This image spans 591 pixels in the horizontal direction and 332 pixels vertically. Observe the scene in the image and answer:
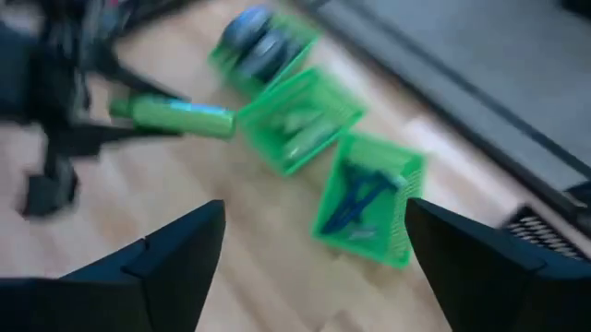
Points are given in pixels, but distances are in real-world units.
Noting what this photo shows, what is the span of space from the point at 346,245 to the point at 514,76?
1924mm

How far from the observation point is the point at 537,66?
175.3 centimetres

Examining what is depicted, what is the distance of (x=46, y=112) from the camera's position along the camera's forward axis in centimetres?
20.1

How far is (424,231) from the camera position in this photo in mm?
95

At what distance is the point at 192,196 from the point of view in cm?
40.1

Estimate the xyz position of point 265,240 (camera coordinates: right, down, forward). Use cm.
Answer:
(-3.6, 9.7, 38.1)

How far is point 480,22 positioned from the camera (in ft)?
6.25

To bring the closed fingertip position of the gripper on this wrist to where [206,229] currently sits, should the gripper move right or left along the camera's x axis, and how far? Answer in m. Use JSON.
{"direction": "left", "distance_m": 0.036}

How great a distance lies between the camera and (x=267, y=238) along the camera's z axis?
1.254 ft

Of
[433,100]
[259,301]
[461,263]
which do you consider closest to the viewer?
[461,263]

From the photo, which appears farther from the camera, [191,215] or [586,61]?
[586,61]

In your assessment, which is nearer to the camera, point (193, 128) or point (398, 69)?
point (193, 128)

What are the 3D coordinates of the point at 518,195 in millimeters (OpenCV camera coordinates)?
(322, 46, 426)

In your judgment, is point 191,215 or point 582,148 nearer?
point 191,215

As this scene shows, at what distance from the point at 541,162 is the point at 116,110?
1822 mm

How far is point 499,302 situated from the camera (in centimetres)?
6.6

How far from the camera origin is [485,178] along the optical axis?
0.44 metres

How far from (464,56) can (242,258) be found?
1904 millimetres

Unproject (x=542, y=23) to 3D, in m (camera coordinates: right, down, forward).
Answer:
(1.619, -0.914, 1.933)

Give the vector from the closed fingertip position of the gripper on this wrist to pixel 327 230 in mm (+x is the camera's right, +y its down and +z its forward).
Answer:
(32, 66, 274)

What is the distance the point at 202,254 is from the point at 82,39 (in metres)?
0.20

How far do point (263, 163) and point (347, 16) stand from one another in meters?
1.73

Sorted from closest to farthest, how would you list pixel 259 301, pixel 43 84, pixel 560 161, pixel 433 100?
pixel 43 84 → pixel 259 301 → pixel 433 100 → pixel 560 161

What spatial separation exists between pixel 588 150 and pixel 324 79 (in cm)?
178.9

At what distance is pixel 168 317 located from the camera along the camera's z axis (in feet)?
0.22

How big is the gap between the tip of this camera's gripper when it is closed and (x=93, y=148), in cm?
20.6

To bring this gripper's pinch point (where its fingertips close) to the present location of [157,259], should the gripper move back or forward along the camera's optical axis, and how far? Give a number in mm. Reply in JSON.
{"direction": "back", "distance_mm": 46}
